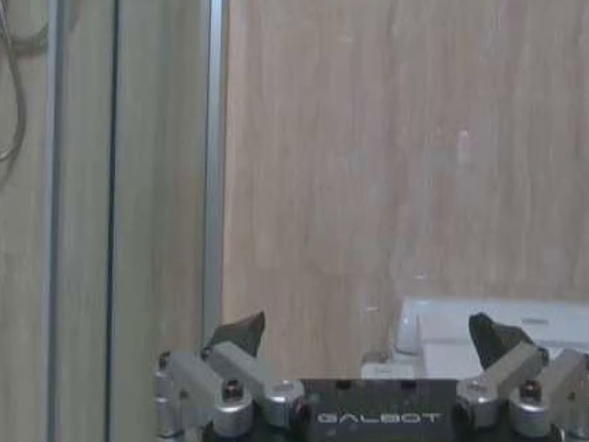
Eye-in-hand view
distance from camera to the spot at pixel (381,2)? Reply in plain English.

Roughly 919 millimeters from the viewpoint.

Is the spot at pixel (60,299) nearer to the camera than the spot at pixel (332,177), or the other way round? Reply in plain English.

The spot at pixel (60,299), I think.

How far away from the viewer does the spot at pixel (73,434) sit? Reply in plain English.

Roughly 583 millimeters.

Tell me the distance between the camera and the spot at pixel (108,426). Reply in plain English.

Depth: 608 millimeters.

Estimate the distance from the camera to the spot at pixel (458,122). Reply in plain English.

Maybe 913 millimeters.

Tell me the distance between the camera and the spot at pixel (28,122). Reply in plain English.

Roughly 1023 millimeters from the viewpoint.

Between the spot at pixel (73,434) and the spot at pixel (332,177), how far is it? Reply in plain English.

I get 575 millimeters.

